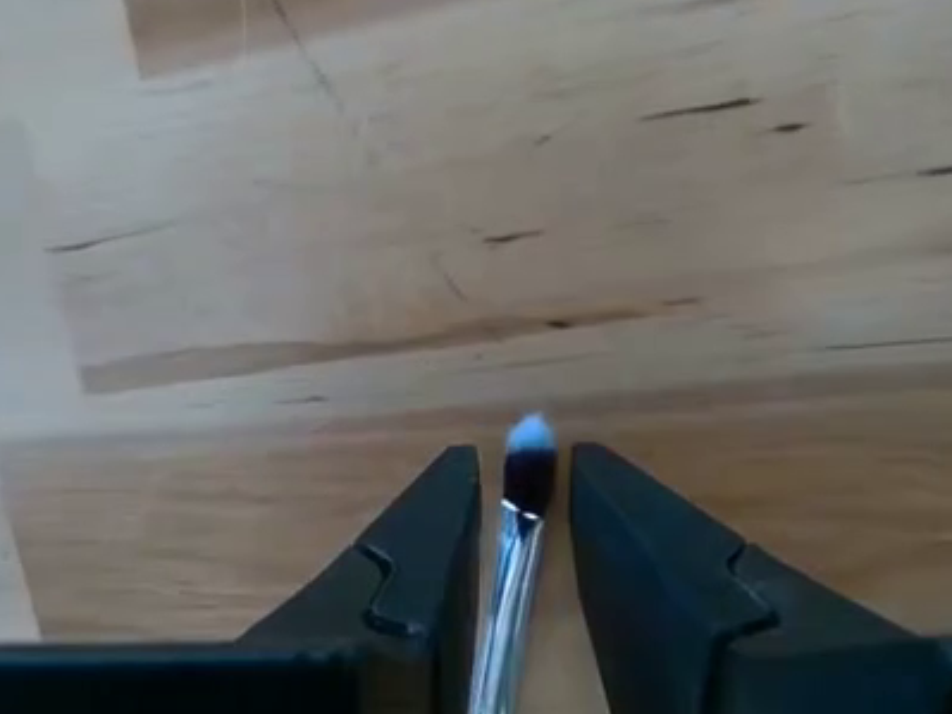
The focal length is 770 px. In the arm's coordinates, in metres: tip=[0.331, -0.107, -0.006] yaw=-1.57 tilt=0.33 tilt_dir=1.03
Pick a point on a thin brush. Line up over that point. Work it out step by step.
Thin brush: pixel (511, 605)
Where the gripper would land: (535, 465)
Gap right in the picture ≈ -0.003 m
Gap up in the picture ≈ -0.022 m
Picture right, in the arm's axes = (cos(yaw), sin(yaw)) = (cos(-1.57), sin(-1.57)) = (0.001, -1.000)
Picture up, in the arm's axes = (-sin(yaw), cos(yaw)) = (1.000, 0.001)
Move = gap right * picture right + gap up * picture up = -0.003 * (0.001, -1.000) + (-0.022) * (1.000, 0.001) = (-0.022, 0.003) m
Target = tip + move = (0.331, -0.107) + (-0.022, 0.003) = (0.309, -0.104) m
Length of the move = sqrt((-0.022)^2 + 0.003^2) = 0.022 m
Lined up already (within 0.02 m)? 0.022 >= 0.02, so no
